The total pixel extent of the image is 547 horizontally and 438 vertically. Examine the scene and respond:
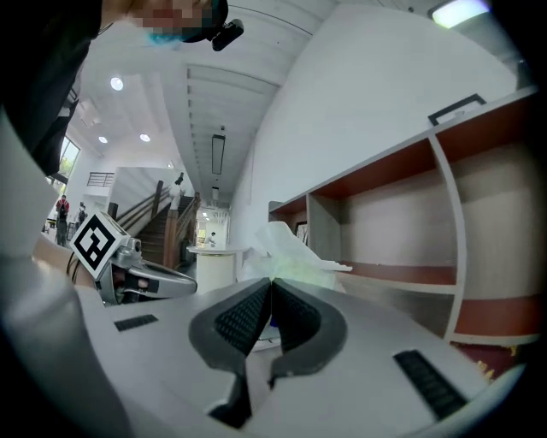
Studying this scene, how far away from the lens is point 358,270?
23.1 cm

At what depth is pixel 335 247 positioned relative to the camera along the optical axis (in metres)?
0.366

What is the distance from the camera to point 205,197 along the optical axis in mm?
3979

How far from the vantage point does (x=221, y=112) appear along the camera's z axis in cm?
154.5

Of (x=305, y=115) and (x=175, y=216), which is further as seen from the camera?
(x=175, y=216)

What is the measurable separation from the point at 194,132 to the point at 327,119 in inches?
95.13

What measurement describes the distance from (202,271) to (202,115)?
2175mm

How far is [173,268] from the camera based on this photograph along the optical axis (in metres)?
2.169

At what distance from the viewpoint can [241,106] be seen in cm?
147.5

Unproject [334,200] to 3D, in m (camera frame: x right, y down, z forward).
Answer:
(0.199, -0.053, 0.397)

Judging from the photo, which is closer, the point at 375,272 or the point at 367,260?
the point at 375,272

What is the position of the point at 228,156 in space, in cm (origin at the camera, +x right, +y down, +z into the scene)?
(-100.2, -133.1, 263.7)

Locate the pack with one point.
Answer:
(296, 252)

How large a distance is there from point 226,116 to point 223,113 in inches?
2.87

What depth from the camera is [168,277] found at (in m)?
0.147

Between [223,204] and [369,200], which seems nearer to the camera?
[369,200]

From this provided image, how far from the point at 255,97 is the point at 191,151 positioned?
1.812m

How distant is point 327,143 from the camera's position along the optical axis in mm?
466
